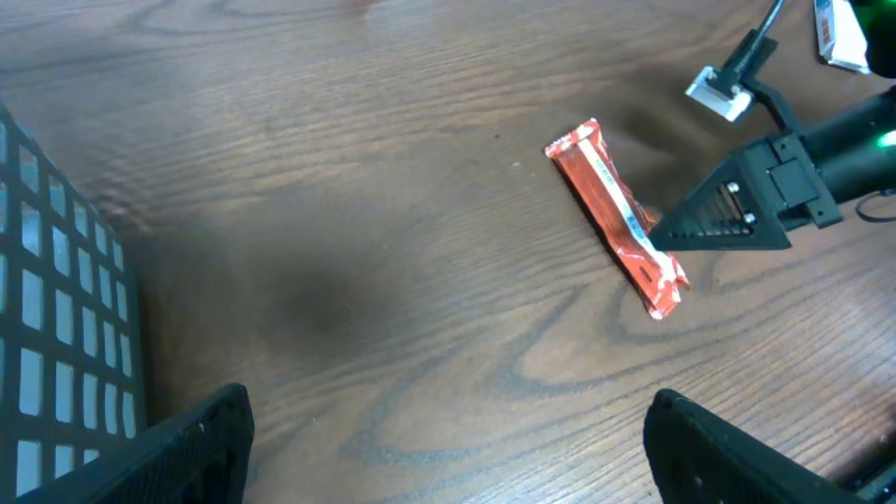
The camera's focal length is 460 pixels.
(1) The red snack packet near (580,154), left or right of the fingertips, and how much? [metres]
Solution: That's 0.115 metres right.
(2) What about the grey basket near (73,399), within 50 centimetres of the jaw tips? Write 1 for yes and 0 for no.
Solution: 1
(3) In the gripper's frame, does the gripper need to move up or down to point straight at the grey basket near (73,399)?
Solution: It's down.
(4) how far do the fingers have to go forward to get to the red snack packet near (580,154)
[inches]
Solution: 13.0 inches in the pointing direction.
